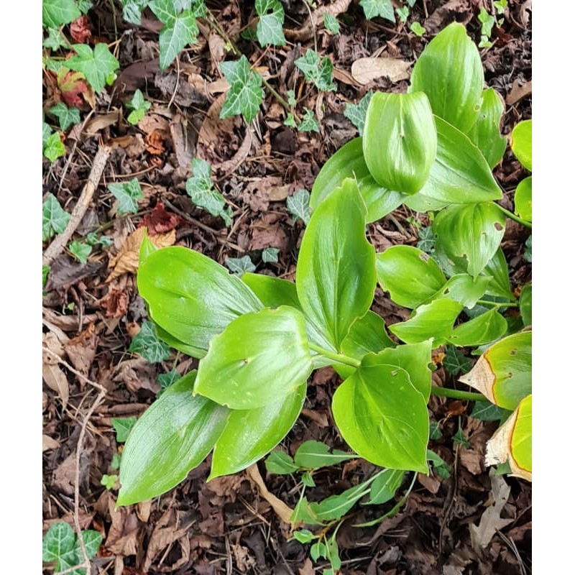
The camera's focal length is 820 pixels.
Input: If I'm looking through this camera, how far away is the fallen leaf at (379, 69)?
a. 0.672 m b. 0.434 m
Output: a
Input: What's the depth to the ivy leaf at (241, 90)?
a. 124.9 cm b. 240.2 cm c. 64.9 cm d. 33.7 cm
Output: c
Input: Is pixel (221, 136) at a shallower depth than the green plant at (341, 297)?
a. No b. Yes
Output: a
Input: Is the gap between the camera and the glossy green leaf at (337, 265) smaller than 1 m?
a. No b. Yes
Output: b
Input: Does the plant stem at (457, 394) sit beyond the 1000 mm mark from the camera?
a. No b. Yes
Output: a
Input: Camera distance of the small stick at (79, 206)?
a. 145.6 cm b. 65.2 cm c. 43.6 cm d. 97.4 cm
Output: b
